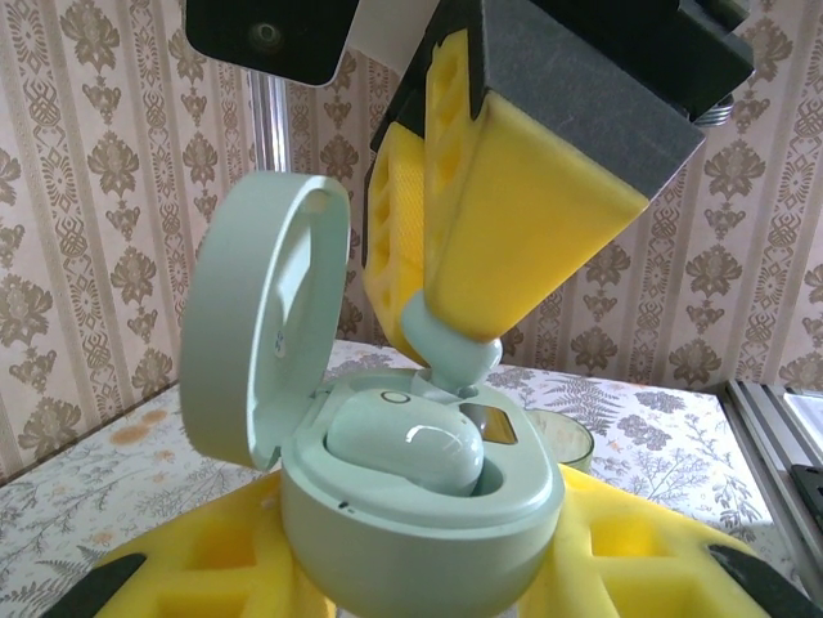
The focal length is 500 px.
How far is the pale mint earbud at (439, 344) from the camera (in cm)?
9.4
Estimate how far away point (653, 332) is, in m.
0.726
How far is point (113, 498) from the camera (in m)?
0.470
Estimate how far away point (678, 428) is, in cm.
59.4
